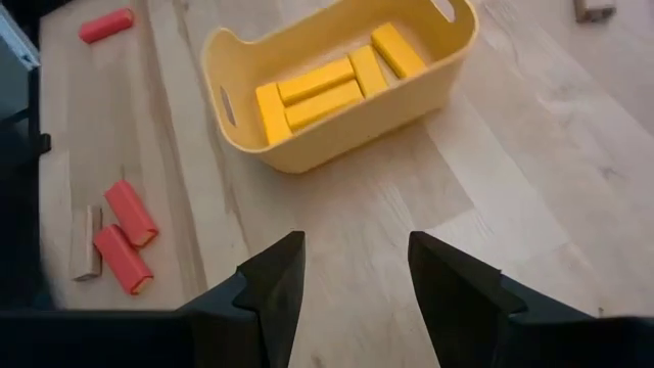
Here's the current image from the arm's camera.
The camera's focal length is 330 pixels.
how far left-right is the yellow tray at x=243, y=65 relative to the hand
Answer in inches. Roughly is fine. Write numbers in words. Four inches to the left
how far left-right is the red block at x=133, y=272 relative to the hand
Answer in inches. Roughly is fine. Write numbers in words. Seven inches to the left
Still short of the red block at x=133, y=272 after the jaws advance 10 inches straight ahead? Nope
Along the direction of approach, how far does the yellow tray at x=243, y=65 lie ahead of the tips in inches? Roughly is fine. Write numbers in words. Ten inches
